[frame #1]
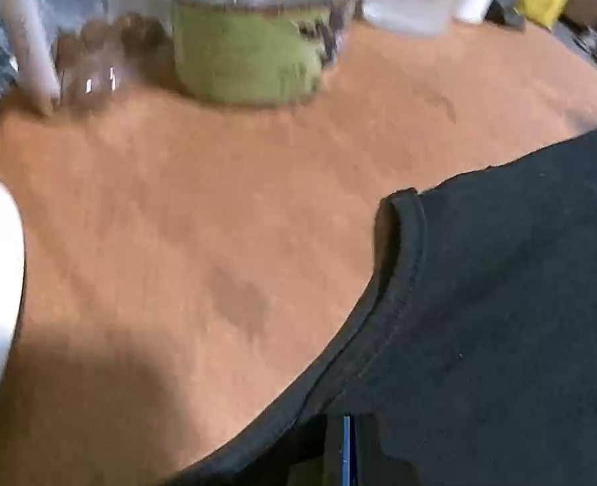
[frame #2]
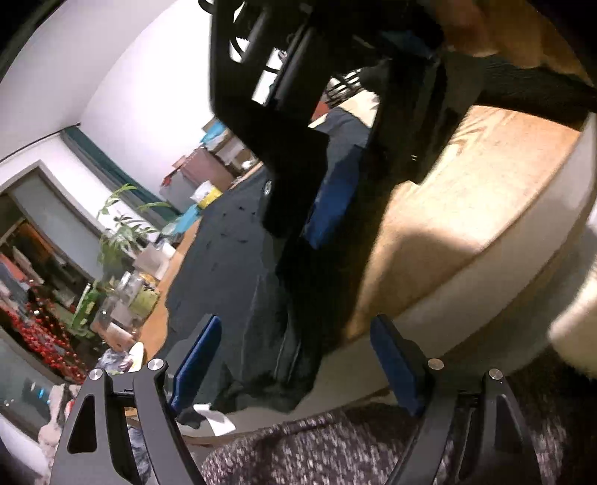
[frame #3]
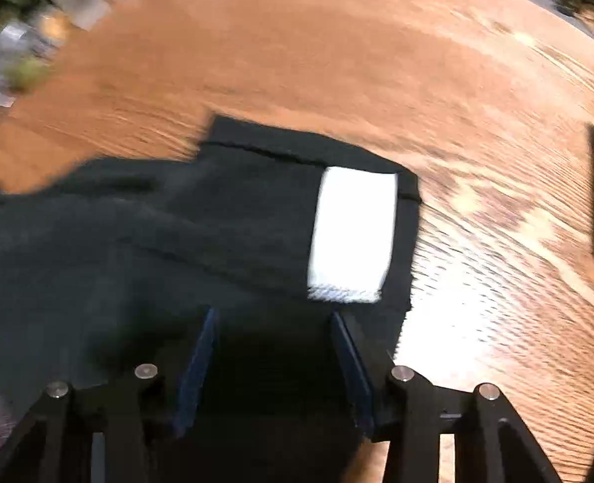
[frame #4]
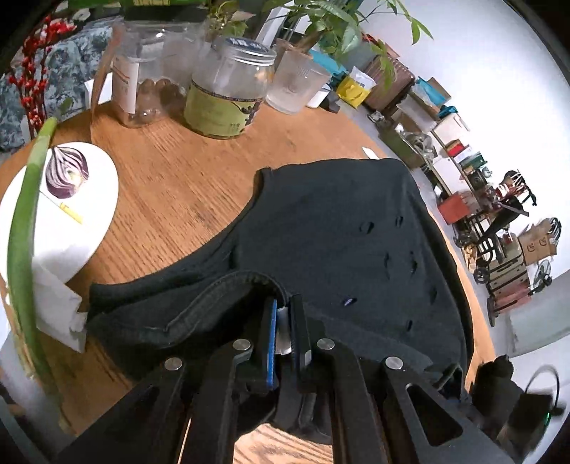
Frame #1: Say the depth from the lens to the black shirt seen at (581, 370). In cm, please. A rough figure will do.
approx. 14 cm
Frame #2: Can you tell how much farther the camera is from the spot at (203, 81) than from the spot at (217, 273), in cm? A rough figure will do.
approx. 183 cm
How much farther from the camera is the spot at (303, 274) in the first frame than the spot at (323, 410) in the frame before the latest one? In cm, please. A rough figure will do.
3 cm
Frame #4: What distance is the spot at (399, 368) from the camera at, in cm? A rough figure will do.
approx. 6 cm
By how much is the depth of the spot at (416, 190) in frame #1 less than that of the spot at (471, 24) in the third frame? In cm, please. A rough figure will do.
3 cm
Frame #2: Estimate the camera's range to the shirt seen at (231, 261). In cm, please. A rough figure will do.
approx. 39 cm
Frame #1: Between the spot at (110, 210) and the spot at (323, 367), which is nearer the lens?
the spot at (323, 367)
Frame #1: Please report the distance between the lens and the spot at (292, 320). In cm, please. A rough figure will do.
approx. 15 cm
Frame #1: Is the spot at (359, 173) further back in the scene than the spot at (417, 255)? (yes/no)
yes
